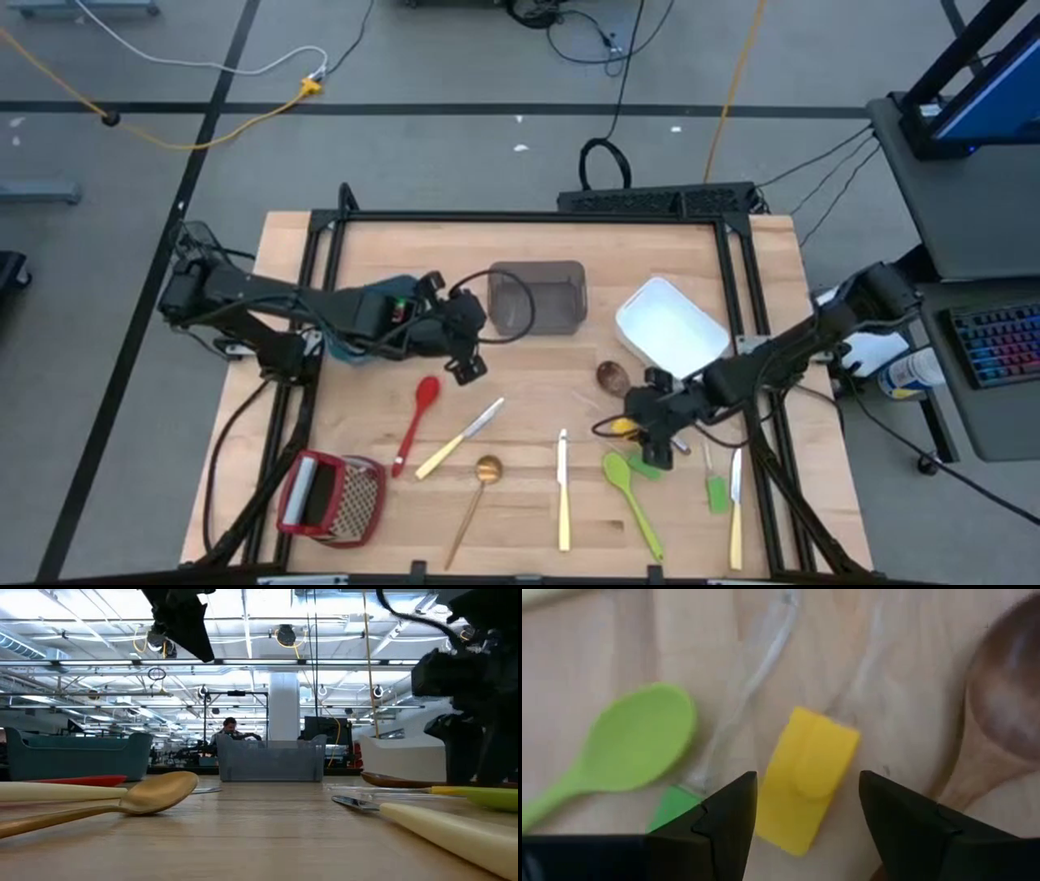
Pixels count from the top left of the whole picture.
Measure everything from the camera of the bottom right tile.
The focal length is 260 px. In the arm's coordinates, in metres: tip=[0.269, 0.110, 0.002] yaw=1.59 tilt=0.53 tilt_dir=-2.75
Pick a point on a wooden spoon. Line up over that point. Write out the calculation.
Wooden spoon: at (1000, 728)
Spot straight below the gripper: (809, 780)
Gap right in the picture ≈ 0.071 m
Gap up in the picture ≈ 0.020 m
Picture right, in the arm's axes = (cos(yaw), sin(yaw)) = (cos(1.59), sin(1.59)) = (-0.019, 1.000)
Picture up, in the arm's axes = (-sin(yaw), cos(yaw)) = (-1.000, -0.019)
Move = gap right × picture right + gap up × picture up = 0.071 × (-0.019, 1.000) + 0.020 × (-1.000, -0.019) = (-0.021, 0.071) m
Goal = tip + move = (0.269, 0.110) + (-0.021, 0.071) = (0.248, 0.181) m
Distance to move = √((-0.021)² + 0.071²) = 0.074 m
Lined up before moving (within 0.02 m)? 0.074 ≥ 0.02, so no
